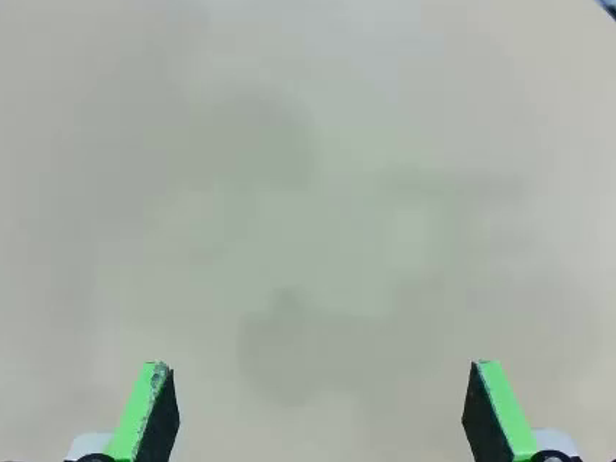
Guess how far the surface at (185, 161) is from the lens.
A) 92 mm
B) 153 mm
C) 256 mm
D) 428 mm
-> C
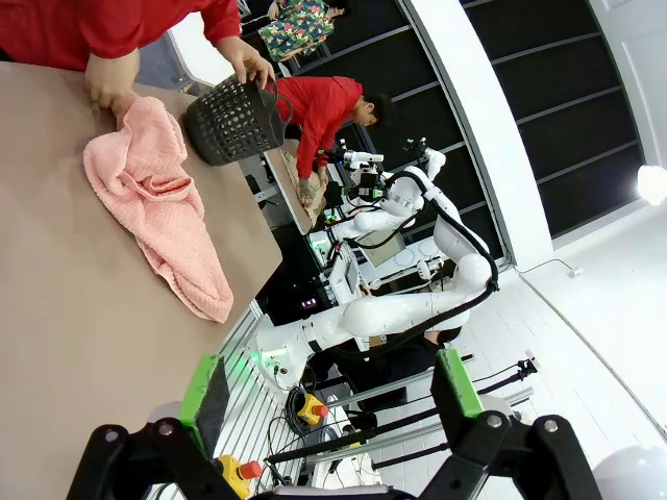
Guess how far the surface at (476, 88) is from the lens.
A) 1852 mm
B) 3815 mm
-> B
